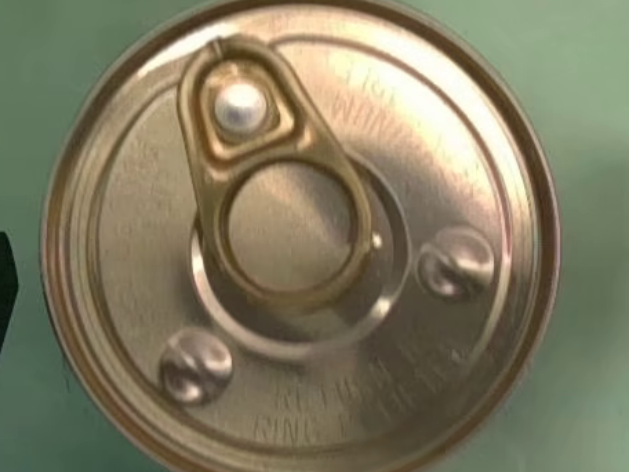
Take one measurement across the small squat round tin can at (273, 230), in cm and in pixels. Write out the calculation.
True span: about 6.7 cm
Opposite edges: (75, 131), (527, 357)
Span in the image = sqrt((527 - 75)^2 + (357 - 131)^2) = 505 px
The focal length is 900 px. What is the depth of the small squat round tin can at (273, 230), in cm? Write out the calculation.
Distance = focal length * true span / span in the image = 900 * 6.7 / 505 = 11.9 cm
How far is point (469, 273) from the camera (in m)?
0.117
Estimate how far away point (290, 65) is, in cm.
11.4
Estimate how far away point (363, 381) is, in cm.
11.9
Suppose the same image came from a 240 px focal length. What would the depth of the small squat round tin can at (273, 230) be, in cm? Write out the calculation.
Distance = focal length * true span / span in the image = 240 * 6.7 / 505 = 3.2 cm
